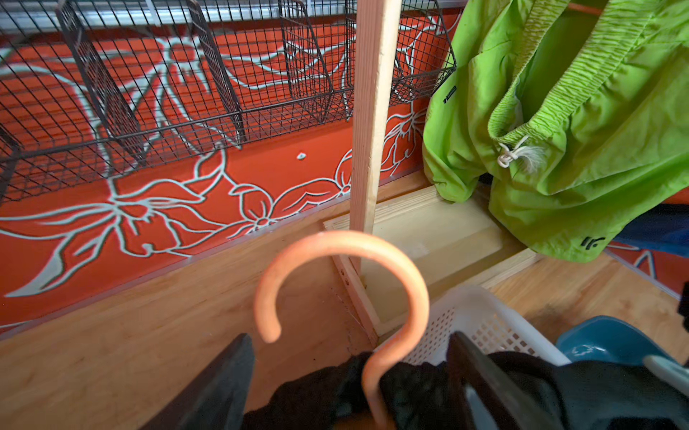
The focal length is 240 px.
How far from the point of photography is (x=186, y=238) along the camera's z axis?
486mm

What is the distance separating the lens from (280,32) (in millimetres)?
365

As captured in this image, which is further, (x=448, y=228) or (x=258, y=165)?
(x=448, y=228)

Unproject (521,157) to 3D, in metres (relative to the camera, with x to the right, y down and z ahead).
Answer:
(0.295, -0.081, 0.411)

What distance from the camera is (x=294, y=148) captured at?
50.7cm

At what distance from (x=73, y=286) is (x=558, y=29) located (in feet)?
2.909

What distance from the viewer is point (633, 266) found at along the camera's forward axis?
51.6 cm

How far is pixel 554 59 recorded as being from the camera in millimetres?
376

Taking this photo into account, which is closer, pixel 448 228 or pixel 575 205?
pixel 575 205

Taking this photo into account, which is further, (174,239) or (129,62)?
(174,239)

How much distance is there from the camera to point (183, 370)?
36.0cm

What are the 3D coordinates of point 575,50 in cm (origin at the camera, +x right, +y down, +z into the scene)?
(33.0, -21.4, 34.9)

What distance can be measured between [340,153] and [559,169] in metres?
0.415

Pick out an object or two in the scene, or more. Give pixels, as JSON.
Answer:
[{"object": "orange hanger", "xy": [336, 242]}]

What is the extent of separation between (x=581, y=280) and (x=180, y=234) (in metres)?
0.806

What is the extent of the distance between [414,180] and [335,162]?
0.866 feet

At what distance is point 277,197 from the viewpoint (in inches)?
21.77

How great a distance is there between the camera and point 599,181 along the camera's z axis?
36.8 cm
